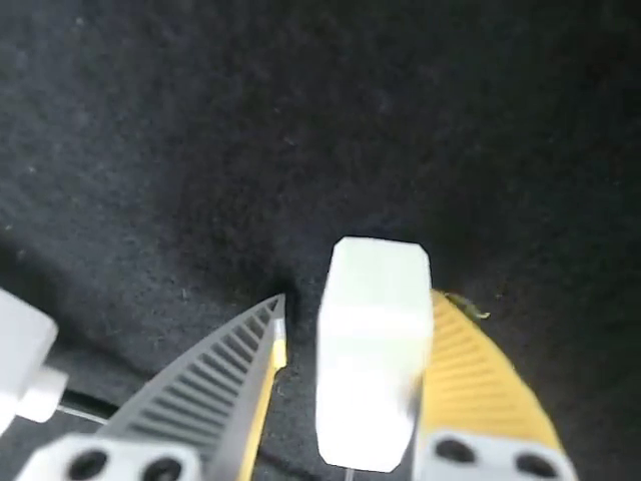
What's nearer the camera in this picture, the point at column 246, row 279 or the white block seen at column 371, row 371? white block seen at column 371, row 371
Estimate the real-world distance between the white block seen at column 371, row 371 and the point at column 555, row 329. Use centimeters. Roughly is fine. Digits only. 7
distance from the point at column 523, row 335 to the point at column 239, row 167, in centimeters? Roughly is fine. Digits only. 10
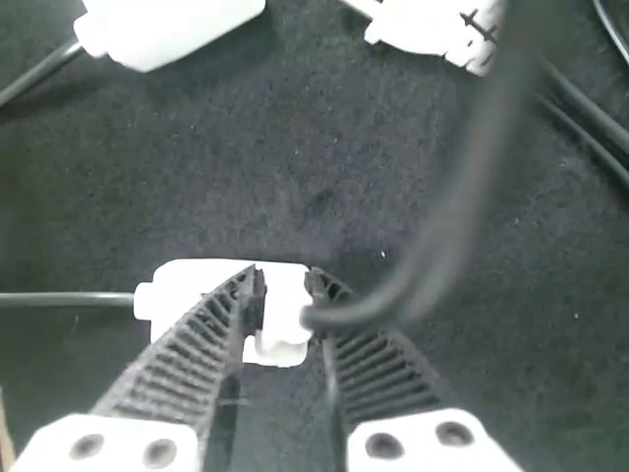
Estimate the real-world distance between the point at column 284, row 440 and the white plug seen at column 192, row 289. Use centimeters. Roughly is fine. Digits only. 6
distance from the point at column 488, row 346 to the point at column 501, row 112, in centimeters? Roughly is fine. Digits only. 7
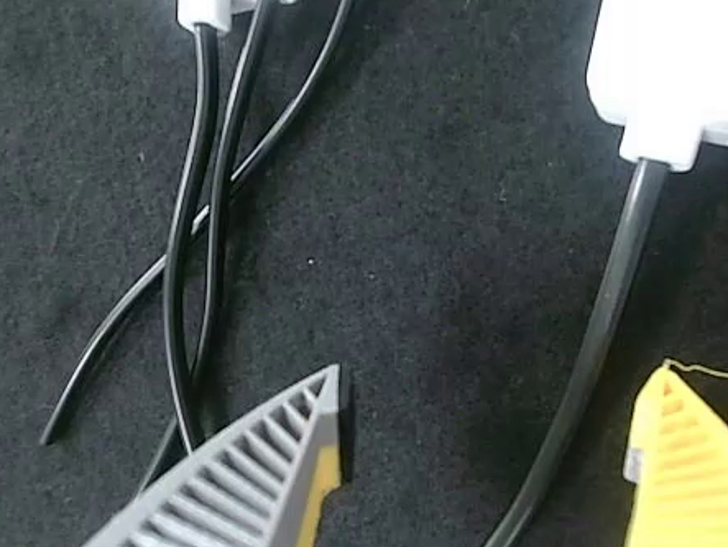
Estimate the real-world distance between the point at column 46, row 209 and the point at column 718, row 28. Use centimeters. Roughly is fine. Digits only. 16
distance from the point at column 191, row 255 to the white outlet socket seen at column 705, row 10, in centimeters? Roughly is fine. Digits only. 11
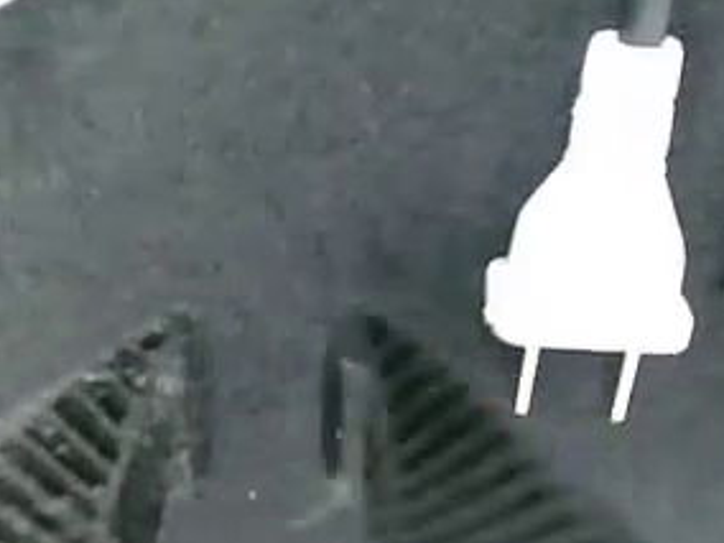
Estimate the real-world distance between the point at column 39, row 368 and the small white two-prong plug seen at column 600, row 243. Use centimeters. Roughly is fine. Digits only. 8
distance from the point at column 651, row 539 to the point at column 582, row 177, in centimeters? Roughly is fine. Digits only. 6
